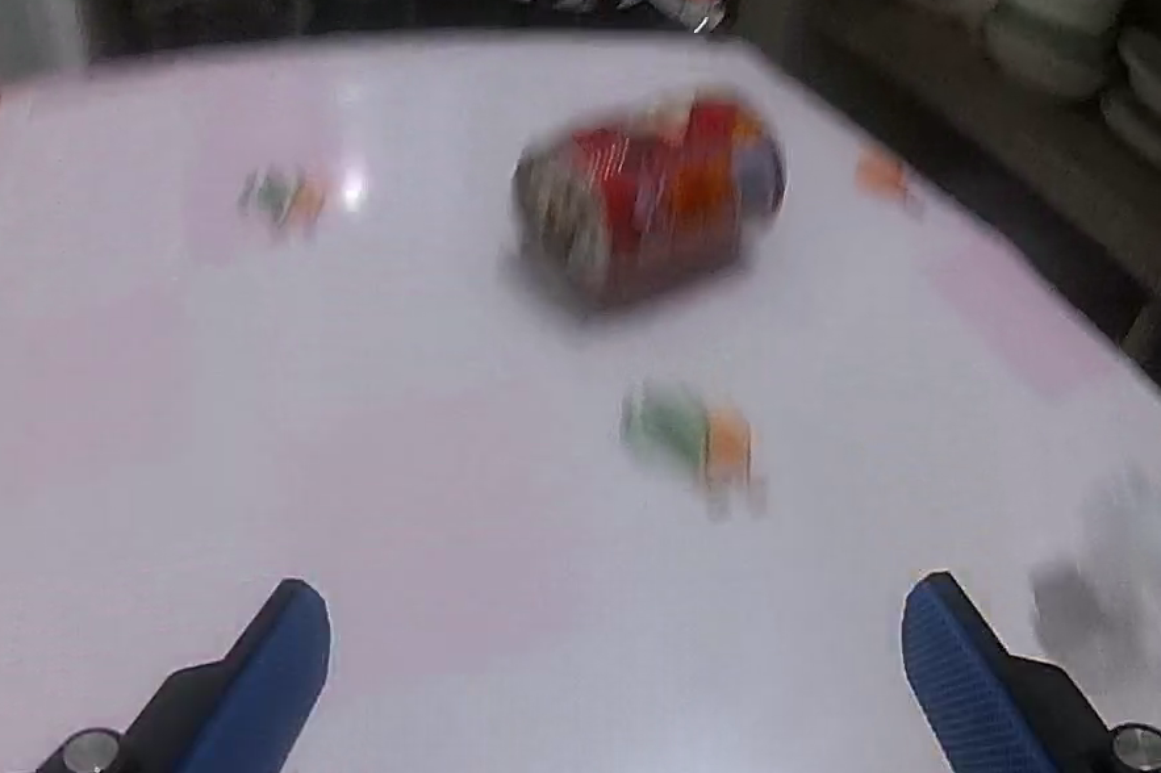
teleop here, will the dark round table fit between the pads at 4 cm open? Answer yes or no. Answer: The camera can't see the dark round table from here.
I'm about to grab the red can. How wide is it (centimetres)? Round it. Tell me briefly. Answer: That'd be about 7 cm.
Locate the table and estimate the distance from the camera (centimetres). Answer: <87, 355>, 25 cm
